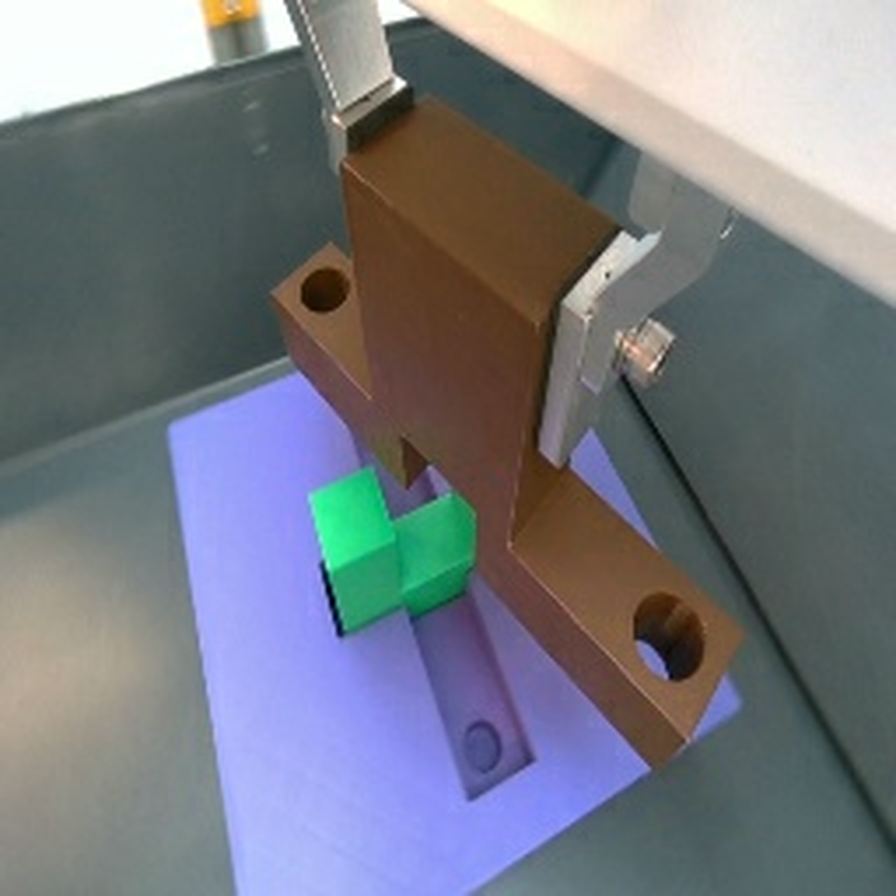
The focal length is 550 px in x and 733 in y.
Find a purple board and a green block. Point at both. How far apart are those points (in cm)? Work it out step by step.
Purple board: at (337, 761), depth ≈ 24.2 cm
Green block: at (355, 533), depth ≈ 23.1 cm
Gap in the image plane ≈ 7.8 cm
Depth gap = 24.2 − 23.1 = 1.1 cm
Distance = √(gap in the image plane² + depth gap²) = √(7.8² + 1.1²) = 7.9 cm
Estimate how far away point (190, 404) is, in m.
0.389
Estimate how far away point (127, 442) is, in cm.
37.5
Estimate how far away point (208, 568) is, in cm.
28.0
